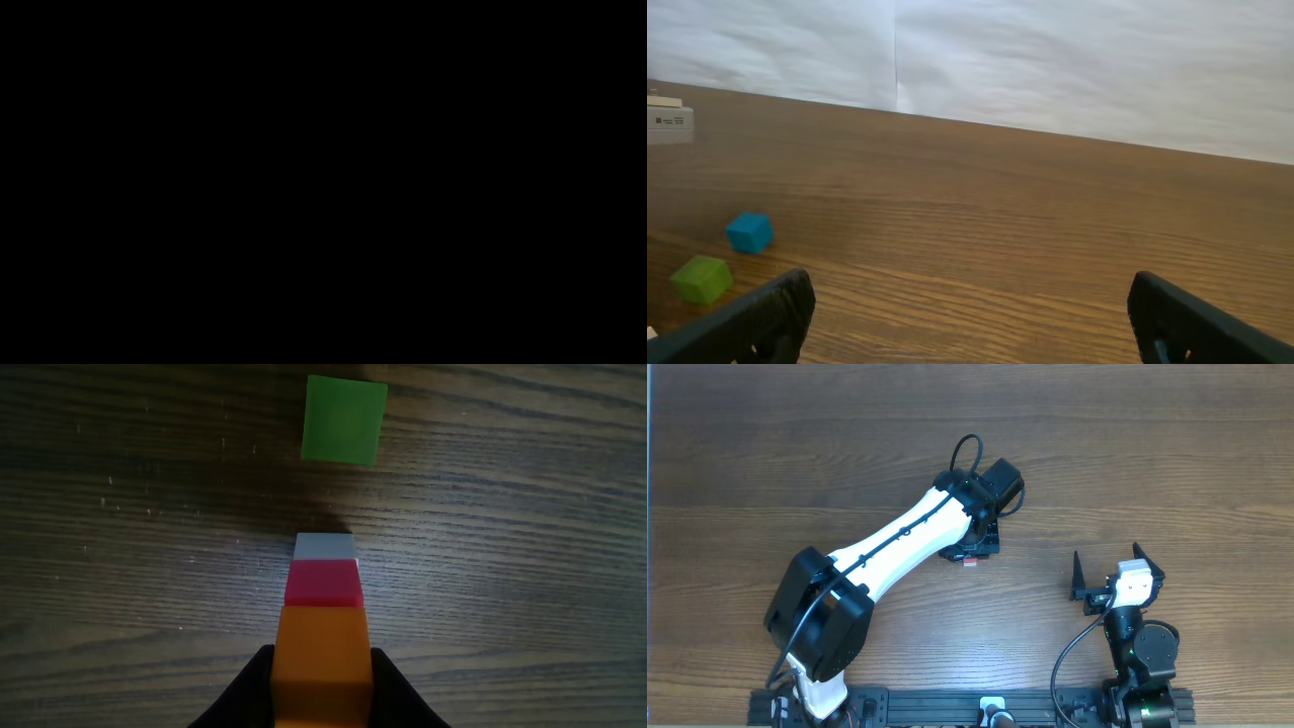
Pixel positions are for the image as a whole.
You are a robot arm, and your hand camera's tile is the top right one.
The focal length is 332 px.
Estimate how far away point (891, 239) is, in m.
0.355
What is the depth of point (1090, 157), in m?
0.554
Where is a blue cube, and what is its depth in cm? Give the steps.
Position in the image: (750, 232)
Edges: (749, 213), (749, 253)
Size in pixels = 253 - 213 = 40 px
Actual size ≈ 4.0 cm
Depth = focal length · actual size / size in pixels = 332 · 4.0 / 40 = 33.2 cm
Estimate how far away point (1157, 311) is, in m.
0.083
